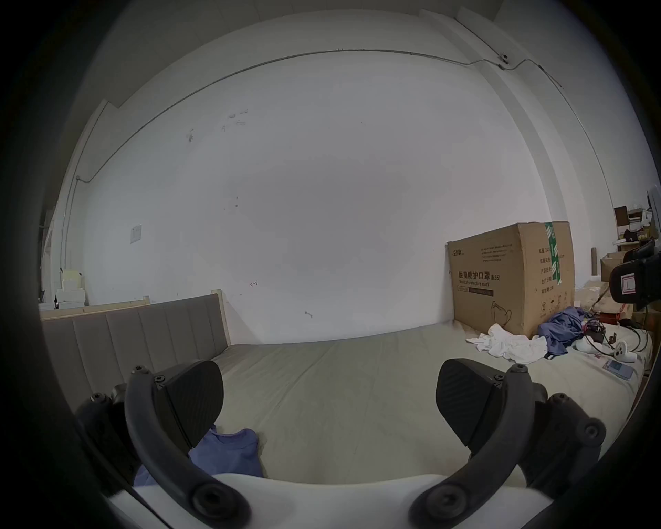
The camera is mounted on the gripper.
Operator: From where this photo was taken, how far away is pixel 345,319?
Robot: Around 115.0 cm.
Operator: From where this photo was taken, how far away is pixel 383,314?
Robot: Around 113.6 cm.
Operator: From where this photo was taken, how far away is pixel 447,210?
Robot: Around 111.8 cm.
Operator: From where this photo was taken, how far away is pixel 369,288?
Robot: Around 114.7 cm.
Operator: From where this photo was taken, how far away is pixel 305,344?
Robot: Around 108.7 cm.
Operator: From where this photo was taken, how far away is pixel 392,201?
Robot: Around 114.8 cm.
